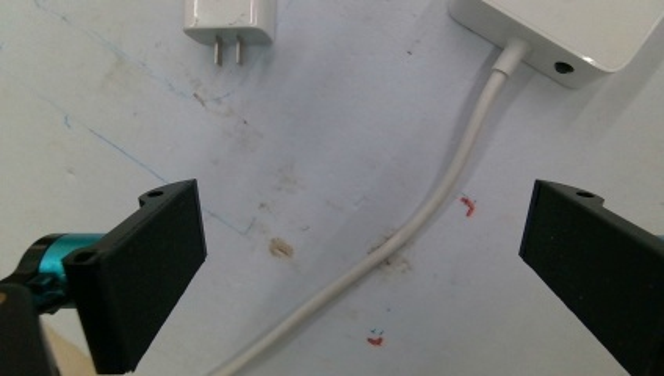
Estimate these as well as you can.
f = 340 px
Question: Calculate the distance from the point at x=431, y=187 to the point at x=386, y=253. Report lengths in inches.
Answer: 1.8 in.

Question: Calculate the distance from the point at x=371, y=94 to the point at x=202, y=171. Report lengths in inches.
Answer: 4.4 in.

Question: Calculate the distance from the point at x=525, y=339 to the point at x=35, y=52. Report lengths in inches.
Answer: 13.7 in.

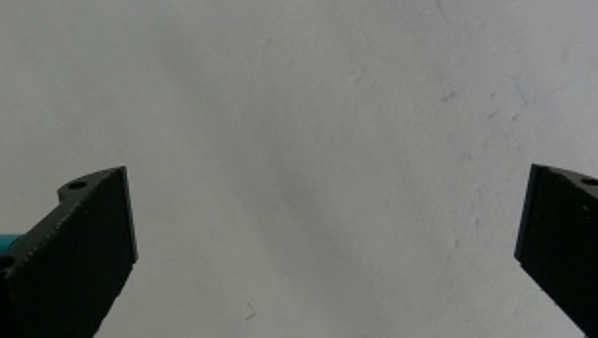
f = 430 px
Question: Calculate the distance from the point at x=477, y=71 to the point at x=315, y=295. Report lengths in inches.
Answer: 4.8 in.

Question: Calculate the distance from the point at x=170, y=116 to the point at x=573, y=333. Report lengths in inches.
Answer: 8.2 in.

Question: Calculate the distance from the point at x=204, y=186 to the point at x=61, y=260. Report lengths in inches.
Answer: 4.5 in.

